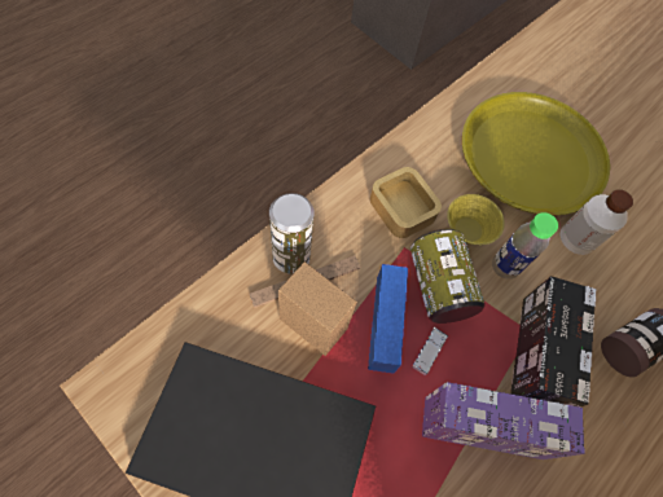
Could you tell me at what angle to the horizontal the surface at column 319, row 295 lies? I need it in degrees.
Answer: 0
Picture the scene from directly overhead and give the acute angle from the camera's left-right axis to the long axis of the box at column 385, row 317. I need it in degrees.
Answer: 82
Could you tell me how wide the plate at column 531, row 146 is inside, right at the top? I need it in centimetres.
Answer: 22.8
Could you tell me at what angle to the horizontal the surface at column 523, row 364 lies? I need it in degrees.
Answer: 90
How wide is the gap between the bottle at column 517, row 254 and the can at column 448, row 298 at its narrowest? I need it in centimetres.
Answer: 5.0
